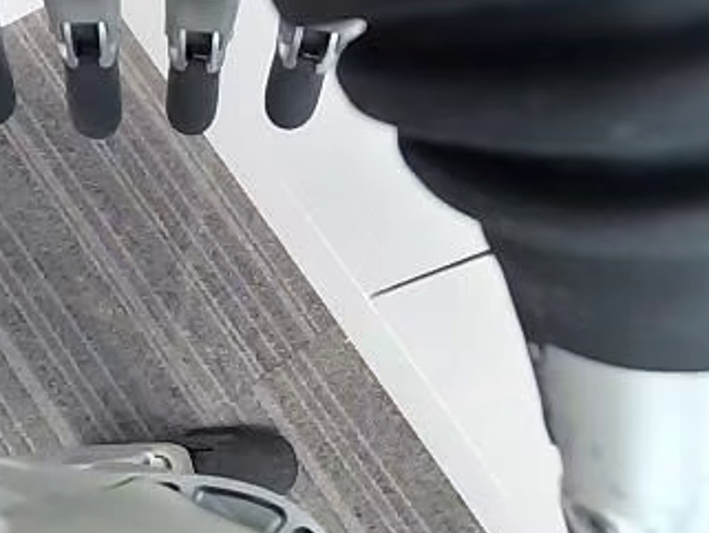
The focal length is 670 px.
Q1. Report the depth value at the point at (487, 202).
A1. 8.0 centimetres, roughly.

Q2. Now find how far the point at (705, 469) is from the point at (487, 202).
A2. Close to 5.0 centimetres.

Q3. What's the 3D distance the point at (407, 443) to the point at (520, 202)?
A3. The distance is about 64.7 centimetres.

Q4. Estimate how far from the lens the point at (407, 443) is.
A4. It's about 69.7 centimetres away.

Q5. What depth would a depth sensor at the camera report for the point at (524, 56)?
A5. About 6.5 centimetres.

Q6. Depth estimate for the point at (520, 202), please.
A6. The point at (520, 202) sits about 7.6 centimetres away.

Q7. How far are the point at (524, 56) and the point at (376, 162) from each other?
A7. ~39.2 centimetres

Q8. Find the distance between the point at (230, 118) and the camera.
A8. Looks like 64.5 centimetres.

